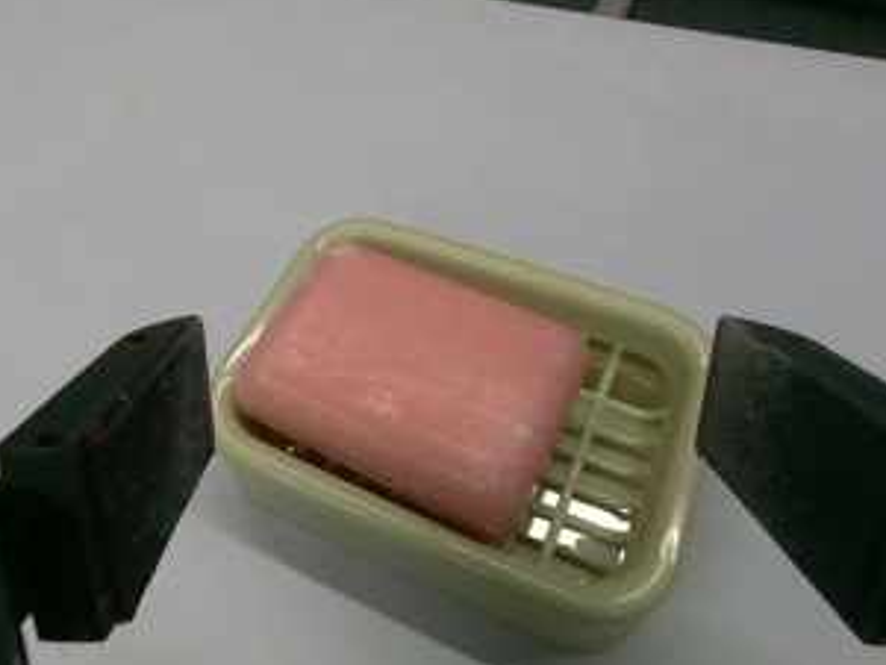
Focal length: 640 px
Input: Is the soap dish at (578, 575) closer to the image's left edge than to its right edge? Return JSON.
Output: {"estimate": "no"}
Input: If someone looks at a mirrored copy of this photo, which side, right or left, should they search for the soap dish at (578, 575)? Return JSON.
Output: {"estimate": "left"}
